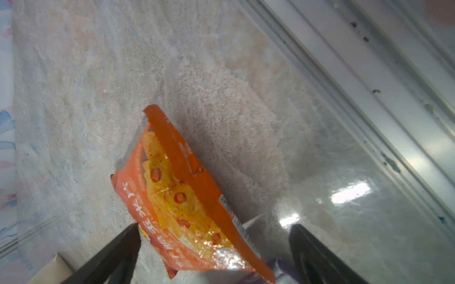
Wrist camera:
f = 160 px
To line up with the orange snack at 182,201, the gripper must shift left.
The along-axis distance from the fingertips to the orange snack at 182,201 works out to 0.020 metres.
